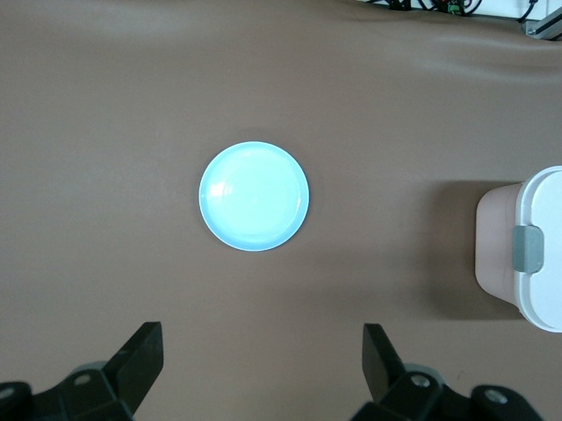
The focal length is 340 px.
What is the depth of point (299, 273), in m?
0.60
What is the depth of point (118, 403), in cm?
8.7
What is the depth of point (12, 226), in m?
0.56
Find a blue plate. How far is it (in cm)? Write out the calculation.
Pixel: (255, 186)
Edge pixels: (215, 157), (292, 234)
Span in pixels = sqrt((292 - 215)**2 + (234 - 157)**2) = 109 px
Actual span ~ 18.5 cm
Distance from the camera = focal length * actual span / span in pixels = 340 * 18.5 / 109 = 57.7 cm
